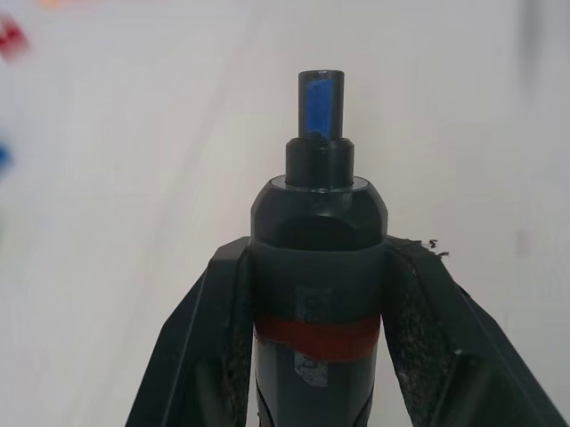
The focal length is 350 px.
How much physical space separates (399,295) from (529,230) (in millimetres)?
153

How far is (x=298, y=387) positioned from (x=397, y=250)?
0.136ft

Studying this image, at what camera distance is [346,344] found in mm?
81

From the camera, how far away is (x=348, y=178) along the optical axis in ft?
0.270

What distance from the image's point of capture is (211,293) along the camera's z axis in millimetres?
70

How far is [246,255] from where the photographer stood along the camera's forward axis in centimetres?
8.5

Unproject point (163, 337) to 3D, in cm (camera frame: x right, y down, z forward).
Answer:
(-2.3, 2.3, 6.5)

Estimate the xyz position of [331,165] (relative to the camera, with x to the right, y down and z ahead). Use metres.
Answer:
(0.010, -0.011, 0.079)

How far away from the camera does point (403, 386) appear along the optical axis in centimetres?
7.8

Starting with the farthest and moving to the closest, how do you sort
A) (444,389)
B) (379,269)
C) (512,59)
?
(512,59), (379,269), (444,389)

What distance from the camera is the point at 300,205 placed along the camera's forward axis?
7.8 cm

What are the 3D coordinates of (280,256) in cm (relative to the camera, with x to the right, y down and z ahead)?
(-0.1, 0.9, 8.0)

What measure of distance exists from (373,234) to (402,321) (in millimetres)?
20

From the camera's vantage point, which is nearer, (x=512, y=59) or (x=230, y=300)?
(x=230, y=300)

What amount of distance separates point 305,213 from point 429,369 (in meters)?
0.039

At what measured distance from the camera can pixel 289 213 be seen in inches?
3.11

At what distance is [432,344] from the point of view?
64 mm

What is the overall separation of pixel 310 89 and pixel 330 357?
0.061 metres

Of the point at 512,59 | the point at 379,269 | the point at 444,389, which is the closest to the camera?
the point at 444,389

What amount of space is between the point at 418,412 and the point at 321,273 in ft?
0.109

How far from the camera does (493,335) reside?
0.062 metres

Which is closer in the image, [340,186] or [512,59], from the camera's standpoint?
[340,186]

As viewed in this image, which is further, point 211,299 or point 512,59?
point 512,59
